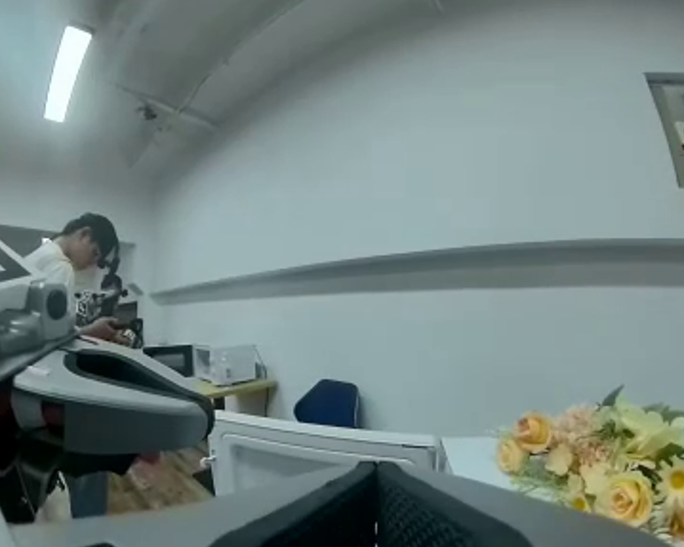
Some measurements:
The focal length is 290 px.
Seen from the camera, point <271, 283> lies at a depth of 2082 millimeters.
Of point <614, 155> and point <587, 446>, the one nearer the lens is point <587, 446>.
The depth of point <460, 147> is 1233 millimeters.
